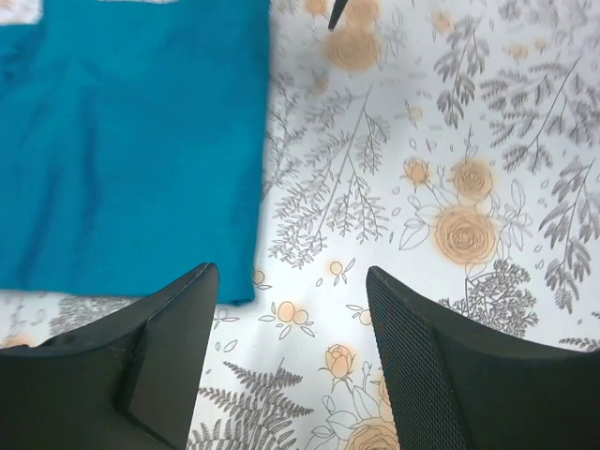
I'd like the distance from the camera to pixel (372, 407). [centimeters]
21.6cm
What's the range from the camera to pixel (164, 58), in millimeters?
293mm
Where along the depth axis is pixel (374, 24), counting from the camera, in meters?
0.301m
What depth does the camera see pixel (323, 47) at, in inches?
11.7in
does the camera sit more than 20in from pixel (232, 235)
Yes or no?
no
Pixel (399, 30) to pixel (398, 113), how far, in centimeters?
8.0cm
